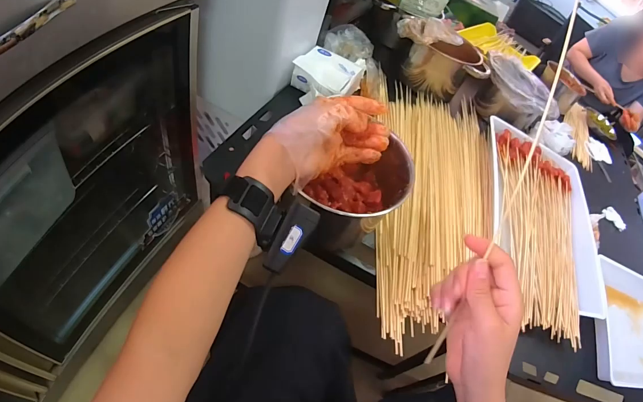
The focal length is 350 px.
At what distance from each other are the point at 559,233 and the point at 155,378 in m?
0.615

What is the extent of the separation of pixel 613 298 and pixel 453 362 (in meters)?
0.517

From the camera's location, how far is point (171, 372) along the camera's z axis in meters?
0.211

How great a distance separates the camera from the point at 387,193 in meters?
0.459

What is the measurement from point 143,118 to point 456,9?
104.9cm

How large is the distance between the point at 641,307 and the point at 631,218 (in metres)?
0.287

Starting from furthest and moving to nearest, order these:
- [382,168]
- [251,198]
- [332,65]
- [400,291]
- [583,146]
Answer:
[583,146]
[332,65]
[382,168]
[400,291]
[251,198]

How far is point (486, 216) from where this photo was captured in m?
0.506

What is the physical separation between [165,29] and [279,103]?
24.0 centimetres

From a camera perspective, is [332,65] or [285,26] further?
[332,65]

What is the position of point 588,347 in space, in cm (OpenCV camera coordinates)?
(43.4, 25.0, 41.9)

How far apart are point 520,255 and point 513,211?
0.263 feet

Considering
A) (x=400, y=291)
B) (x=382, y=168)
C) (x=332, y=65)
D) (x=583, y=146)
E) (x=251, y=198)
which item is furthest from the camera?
(x=583, y=146)

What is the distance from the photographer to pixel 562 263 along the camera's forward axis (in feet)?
1.547

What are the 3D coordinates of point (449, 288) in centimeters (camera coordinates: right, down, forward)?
(10.3, 7.2, 26.6)

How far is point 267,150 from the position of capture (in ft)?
1.041

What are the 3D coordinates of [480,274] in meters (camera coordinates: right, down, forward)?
(0.123, 0.058, 0.251)

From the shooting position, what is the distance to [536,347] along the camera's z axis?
40.9 cm

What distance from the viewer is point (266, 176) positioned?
31.4 cm

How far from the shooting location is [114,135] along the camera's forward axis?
0.580m

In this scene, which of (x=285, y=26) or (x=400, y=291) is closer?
(x=400, y=291)

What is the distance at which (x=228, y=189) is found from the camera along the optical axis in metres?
0.299
